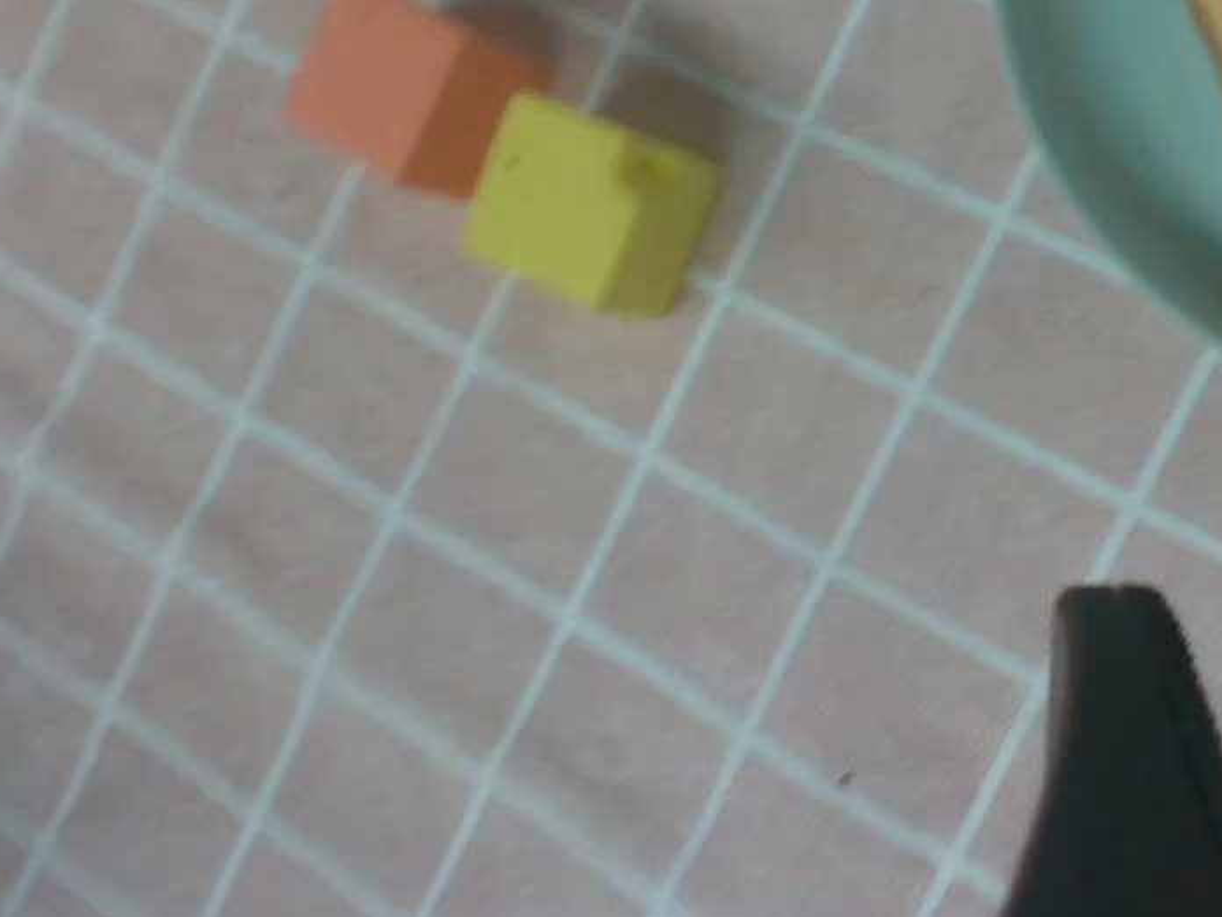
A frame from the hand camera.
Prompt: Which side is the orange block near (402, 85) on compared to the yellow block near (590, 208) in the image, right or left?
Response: Left

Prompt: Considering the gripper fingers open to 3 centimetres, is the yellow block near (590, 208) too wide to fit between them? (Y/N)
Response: Y

